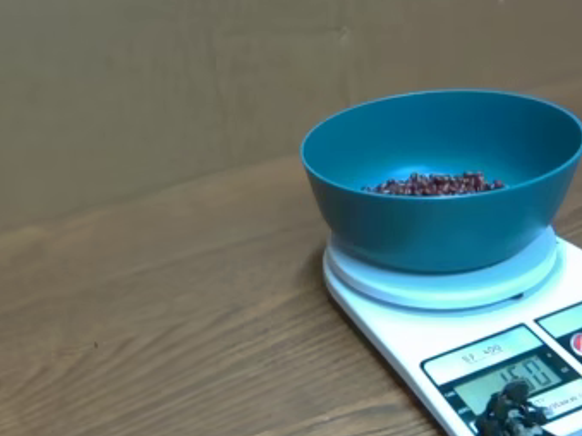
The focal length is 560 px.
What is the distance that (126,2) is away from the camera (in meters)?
0.527

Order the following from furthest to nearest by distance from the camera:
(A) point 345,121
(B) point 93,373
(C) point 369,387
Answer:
(A) point 345,121 → (B) point 93,373 → (C) point 369,387

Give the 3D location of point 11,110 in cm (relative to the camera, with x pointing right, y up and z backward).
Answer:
(-27.7, 10.7, -52.5)

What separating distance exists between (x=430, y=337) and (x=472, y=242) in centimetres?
5.7

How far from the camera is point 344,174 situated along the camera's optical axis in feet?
1.403

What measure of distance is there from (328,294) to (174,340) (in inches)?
4.50

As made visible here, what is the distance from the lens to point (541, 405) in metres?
0.279

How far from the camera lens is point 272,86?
2.008 ft

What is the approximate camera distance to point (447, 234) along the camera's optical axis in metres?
0.311

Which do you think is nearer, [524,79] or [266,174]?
[266,174]

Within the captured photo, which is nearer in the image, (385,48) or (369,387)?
(369,387)

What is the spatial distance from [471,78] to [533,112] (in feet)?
1.058

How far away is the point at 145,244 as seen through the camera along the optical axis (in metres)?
0.498

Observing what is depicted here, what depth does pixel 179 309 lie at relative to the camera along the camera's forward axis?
405 mm

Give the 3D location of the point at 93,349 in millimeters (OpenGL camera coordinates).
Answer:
(-139, -92, -375)

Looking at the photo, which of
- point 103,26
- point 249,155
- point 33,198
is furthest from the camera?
point 249,155

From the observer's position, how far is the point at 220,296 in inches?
16.37

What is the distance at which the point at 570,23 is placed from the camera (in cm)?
71.4

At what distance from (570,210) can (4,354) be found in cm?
44.5

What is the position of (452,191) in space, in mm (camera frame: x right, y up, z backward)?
(105, 17, -387)

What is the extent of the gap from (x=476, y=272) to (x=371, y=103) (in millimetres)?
157

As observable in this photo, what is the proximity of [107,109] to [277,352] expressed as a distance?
0.336m

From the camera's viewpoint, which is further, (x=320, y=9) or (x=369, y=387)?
(x=320, y=9)
